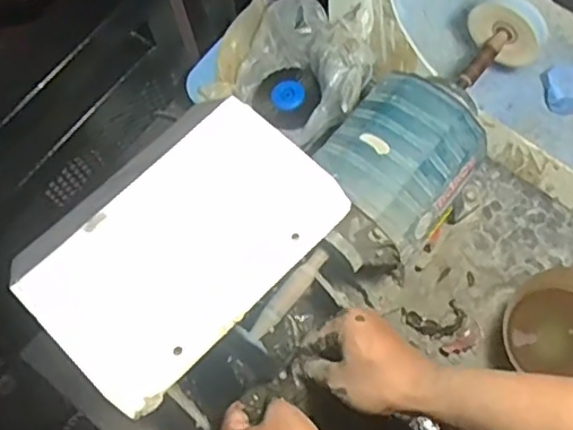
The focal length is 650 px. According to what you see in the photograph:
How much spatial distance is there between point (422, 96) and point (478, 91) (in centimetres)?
22.9

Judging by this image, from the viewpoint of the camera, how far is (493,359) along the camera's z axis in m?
0.686

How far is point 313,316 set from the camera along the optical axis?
2.310ft

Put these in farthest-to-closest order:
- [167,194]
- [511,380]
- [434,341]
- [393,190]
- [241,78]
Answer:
[241,78] > [434,341] > [393,190] > [511,380] > [167,194]

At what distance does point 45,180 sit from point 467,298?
0.490 meters

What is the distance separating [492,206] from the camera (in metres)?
0.739

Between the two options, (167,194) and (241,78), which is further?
(241,78)

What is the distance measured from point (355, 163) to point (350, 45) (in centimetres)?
16.3

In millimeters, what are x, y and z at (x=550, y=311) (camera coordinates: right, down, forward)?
(275, 101, 664)

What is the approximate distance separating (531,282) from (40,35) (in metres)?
0.593

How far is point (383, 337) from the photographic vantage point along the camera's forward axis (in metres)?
0.532

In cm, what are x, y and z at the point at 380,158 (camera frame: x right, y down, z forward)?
(8.4, -5.0, 57.8)

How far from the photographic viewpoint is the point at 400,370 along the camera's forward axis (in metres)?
0.513

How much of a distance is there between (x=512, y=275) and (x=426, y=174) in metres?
0.217

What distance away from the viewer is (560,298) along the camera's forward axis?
65.8 centimetres

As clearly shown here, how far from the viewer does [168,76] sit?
31.48 inches

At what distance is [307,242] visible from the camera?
16.29 inches

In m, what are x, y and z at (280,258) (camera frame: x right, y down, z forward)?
(-0.004, 0.028, 0.411)

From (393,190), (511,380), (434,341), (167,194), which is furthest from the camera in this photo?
(434,341)

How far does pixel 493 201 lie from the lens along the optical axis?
0.740 metres

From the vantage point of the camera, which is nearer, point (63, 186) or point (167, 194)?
point (167, 194)

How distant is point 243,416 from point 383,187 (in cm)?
23.6

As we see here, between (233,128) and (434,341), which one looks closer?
(233,128)
